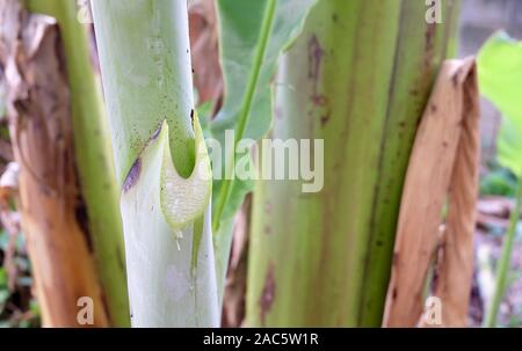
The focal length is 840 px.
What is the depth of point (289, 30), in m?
0.691
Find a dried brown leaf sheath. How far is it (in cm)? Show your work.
Location: (428, 199)
Opposite edges: (421, 324), (461, 60)
Apparent span = √((461 - 421)² + (324 - 60)²) = 267 px
True span ≈ 25.3 cm
Distance = focal length · true span / apparent span = 840 · 25.3 / 267 = 79.6 cm
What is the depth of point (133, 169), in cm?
55.6
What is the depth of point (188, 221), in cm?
55.2
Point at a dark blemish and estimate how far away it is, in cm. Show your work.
Location: (267, 294)
Opposite edges: (262, 326), (272, 263)
Apparent span = √((272 - 262)² + (326 - 263)²) = 64 px
True span ≈ 6.4 cm
Distance = focal length · true span / apparent span = 840 · 6.4 / 64 = 84.0 cm
